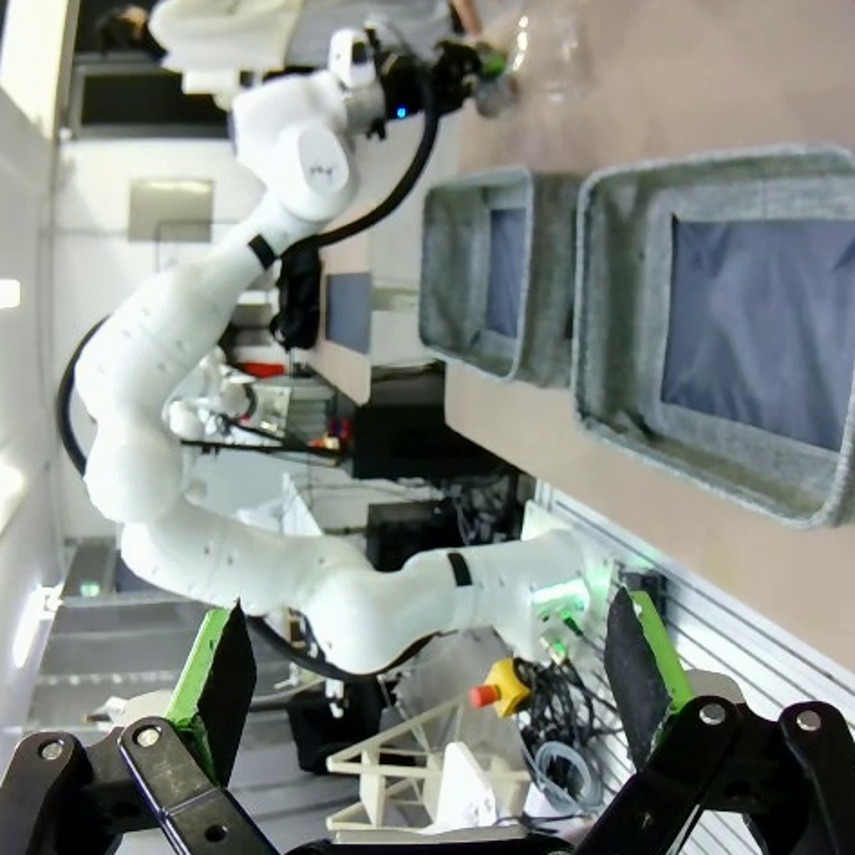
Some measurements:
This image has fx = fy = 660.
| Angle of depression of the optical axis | 20 deg |
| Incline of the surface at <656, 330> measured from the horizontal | 25 deg |
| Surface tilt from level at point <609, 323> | 89 deg |
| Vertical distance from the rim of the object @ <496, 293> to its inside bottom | 81mm |
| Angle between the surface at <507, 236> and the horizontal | 2 deg |
